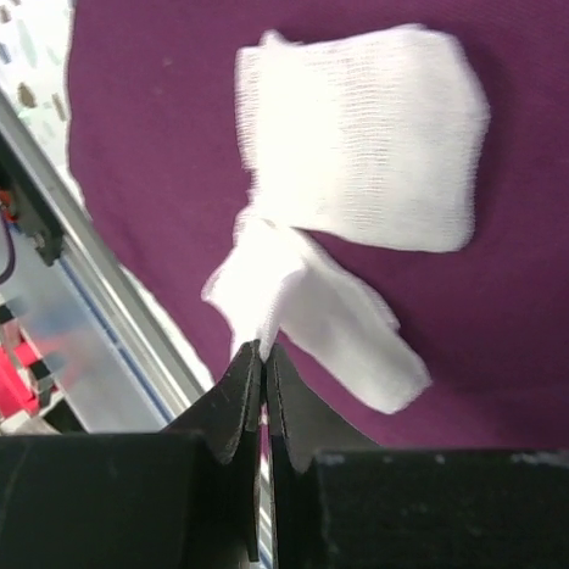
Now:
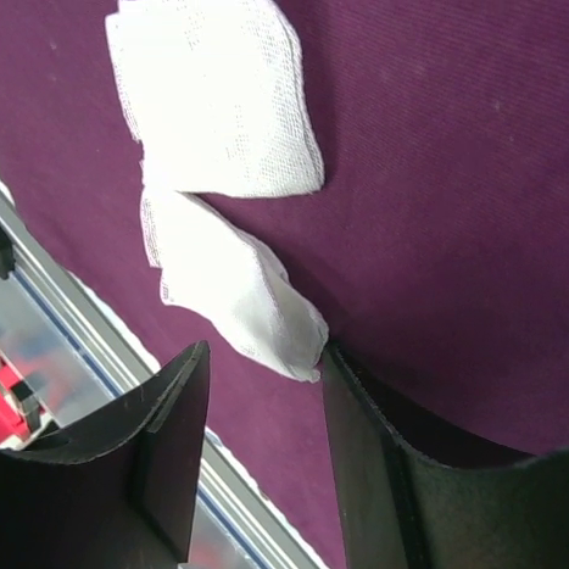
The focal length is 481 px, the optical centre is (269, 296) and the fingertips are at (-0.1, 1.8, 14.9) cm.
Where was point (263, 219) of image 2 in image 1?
[377, 265]
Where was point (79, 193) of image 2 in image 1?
[160, 202]
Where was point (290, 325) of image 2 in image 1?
[386, 369]
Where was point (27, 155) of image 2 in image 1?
[109, 157]
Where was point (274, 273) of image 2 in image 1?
[380, 321]
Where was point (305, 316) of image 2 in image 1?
[406, 366]
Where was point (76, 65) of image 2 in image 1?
[189, 83]
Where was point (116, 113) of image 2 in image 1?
[225, 137]
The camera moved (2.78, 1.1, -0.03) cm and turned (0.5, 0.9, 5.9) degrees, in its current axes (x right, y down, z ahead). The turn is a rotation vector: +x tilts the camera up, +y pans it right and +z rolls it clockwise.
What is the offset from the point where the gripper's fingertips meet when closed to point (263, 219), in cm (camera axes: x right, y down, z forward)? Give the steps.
In image 1: (377, 265)
Lens distortion: small
With the camera's turn undone = (377, 265) rotated by (-0.5, -0.9, -5.9) degrees = (366, 259)
Disparity in x = 366 - 263 = 103 px
Pixels from centre = 366 - 269 = 97 px
Depth = (focal length * move right - pixels from centre * move ahead) / disparity = (481 * 2.78 - 97 * (-0.03)) / 103 = (1337.18 - (-2.91)) / 103 = 1340.09 / 103 = 13.0 cm
Right of the camera = (x - centre x) * depth / focal length = (263 - 269) * 13.0 / 481 = -0.2 cm
Down from the camera = (y - centre y) * depth / focal length = (219 - 296) * 13.0 / 481 = -2.1 cm
From the fingertips = (right, down, depth) - fingertips = (-0.2, -2.1, 13.0) - (-0.1, 1.8, 14.9) = (-0.1, -3.9, -1.9) cm
Between the fingers? no
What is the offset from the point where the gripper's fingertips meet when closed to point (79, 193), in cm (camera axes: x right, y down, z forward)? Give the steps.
In image 1: (160, 202)
Lens distortion: small
With the camera's turn undone = (160, 202) rotated by (-0.5, -0.9, -5.9) degrees = (143, 218)
Disparity in x = 143 - 79 = 64 px
Pixels from centre = 143 - 269 = -126 px
Depth = (focal length * move right - pixels from centre * move ahead) / disparity = (481 * 2.78 - (-126) * (-0.03)) / 64 = (1337.18 - 3.78) / 64 = 1333.4 / 64 = 20.8 cm
Right of the camera = (x - centre x) * depth / focal length = (79 - 269) * 20.8 / 481 = -8.2 cm
Down from the camera = (y - centre y) * depth / focal length = (193 - 296) * 20.8 / 481 = -4.5 cm
From the fingertips = (right, down, depth) - fingertips = (-8.2, -4.5, 20.8) - (-0.1, 1.8, 14.9) = (-8.1, -6.3, 5.9) cm
Between the fingers? no
